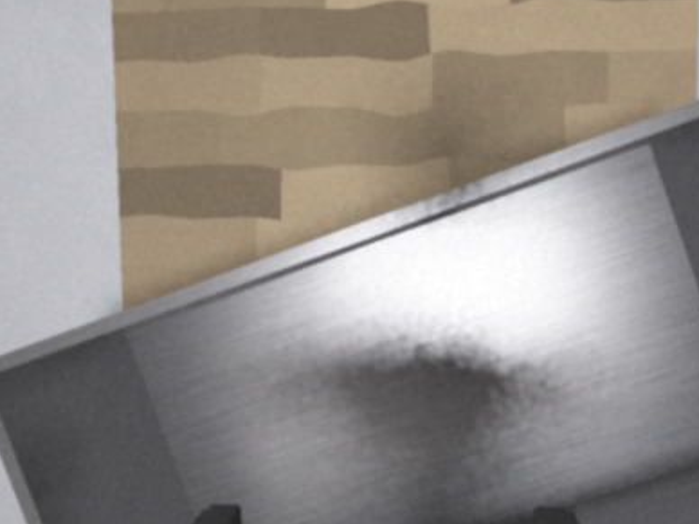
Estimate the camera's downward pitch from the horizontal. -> Roughly 82 deg
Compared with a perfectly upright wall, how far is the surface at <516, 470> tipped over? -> Roughly 90 deg
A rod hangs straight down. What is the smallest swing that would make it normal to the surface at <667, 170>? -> Roughly 89 deg
